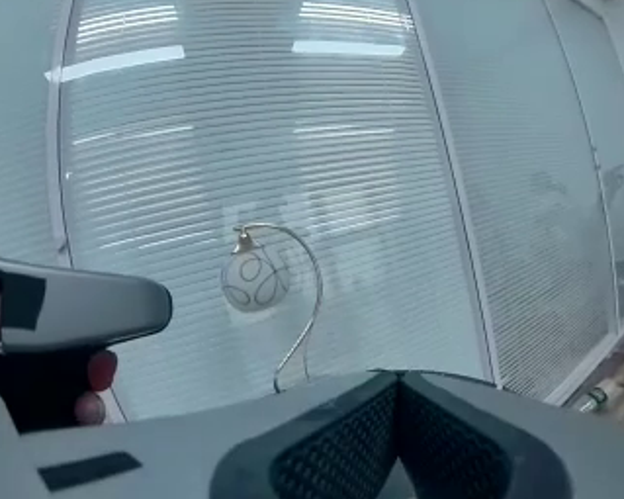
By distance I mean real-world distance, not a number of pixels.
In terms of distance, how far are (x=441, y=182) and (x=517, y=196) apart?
35.8 cm

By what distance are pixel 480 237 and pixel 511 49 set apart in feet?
2.971

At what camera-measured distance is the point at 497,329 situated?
2.866ft

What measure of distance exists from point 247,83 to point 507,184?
3.032ft

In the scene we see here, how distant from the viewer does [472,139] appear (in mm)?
866

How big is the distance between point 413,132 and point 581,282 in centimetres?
108.1

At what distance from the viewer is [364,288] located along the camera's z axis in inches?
31.49

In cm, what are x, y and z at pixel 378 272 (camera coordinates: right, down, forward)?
(18.1, 6.7, 80.8)

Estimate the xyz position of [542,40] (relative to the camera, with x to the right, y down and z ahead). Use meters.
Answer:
(1.104, -1.095, 0.982)

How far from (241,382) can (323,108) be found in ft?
2.447

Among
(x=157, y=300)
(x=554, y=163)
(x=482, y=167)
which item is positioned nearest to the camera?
(x=157, y=300)

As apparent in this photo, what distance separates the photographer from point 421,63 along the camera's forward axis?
83.8 cm

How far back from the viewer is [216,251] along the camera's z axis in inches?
28.86

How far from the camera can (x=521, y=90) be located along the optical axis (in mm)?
928

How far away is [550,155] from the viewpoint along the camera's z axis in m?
0.953

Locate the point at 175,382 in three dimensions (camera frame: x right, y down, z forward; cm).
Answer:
(-34.4, 31.8, 70.7)

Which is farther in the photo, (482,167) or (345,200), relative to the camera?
(482,167)

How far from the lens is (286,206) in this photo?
0.765 m

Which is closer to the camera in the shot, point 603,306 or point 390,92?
point 390,92

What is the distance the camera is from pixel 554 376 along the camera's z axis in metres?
0.946

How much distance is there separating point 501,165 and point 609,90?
1.422m

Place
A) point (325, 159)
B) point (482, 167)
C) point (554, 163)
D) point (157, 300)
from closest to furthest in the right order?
1. point (157, 300)
2. point (325, 159)
3. point (482, 167)
4. point (554, 163)

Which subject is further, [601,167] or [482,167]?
[601,167]
